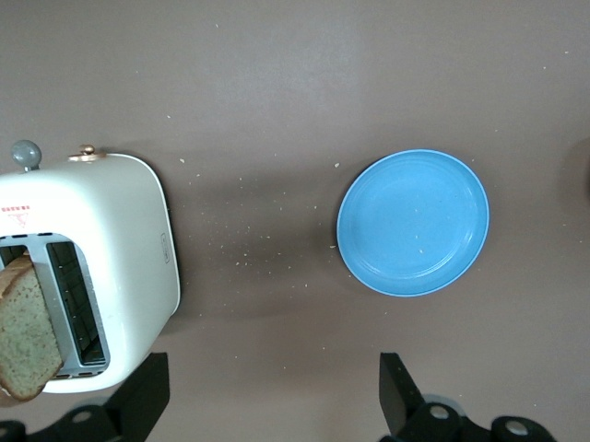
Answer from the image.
Seen from the wrist camera, is moving the blue plate seen at column 415, row 214 toward the toaster a move to the right or to the left?
left

Does forward motion of 22 centimeters put the gripper's fingertips on the near side of the point level with the toaster? (yes/no)
no

To reach the blue plate seen at column 415, row 214, which way would the bread slice need to slide across the image, right or left?
right

Measured from the camera, is the blue plate seen at column 415, row 214 closer or farther than the bread slice?
farther

To reach the bread slice, which vertical direction in the picture must the toaster travel?
down

